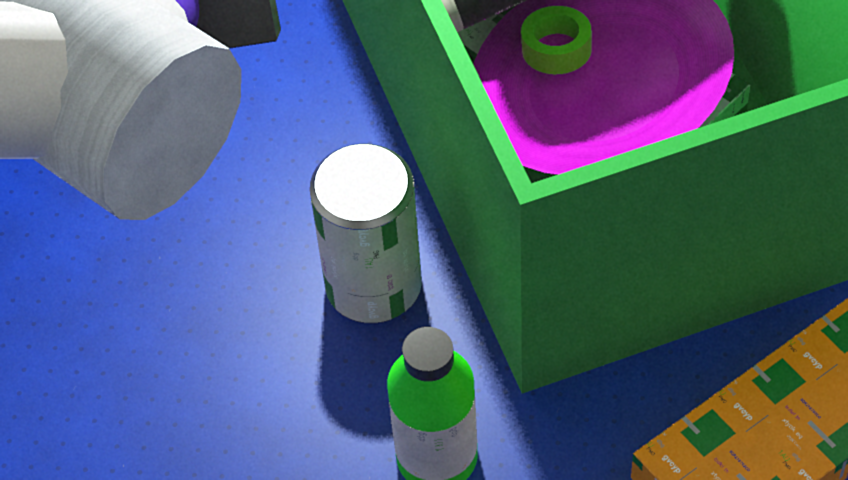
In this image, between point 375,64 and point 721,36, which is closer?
point 721,36

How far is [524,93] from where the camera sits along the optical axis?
1.431m

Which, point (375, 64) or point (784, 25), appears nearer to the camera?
point (784, 25)

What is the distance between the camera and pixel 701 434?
1286 millimetres

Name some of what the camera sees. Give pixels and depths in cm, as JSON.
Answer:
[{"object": "can", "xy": [367, 232], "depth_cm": 128.6}]

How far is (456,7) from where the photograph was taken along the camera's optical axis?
1393 mm

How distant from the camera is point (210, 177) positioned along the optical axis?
1454 millimetres

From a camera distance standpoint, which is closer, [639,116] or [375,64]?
[639,116]

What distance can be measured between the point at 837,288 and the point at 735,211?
160mm

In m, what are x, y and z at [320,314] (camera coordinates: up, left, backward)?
(-0.050, 0.070, -1.388)

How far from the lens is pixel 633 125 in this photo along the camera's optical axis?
4.559ft

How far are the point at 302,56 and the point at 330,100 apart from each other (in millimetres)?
47

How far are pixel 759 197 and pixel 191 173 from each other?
0.461m

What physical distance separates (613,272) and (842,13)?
217mm

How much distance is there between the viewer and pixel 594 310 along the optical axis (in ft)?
4.243

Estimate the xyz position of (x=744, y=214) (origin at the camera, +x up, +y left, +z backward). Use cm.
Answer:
(1.6, -19.7, -126.4)

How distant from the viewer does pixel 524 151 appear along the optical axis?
138.7 cm

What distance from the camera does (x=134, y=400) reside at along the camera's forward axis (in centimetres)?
135.8
